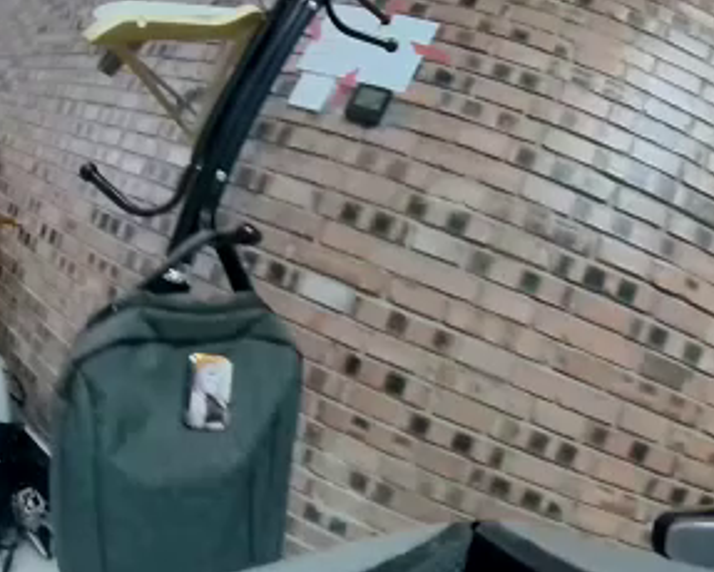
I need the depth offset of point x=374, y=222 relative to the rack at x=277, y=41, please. 35.8 centimeters farther.
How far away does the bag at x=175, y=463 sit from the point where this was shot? Somewhere near 34.8 centimeters.
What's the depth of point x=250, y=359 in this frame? It's 42.6 centimeters away.
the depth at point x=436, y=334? It's roughly 74.7 centimeters from the lens.
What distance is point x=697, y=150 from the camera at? The camera is 60.2 centimeters from point x=697, y=150.
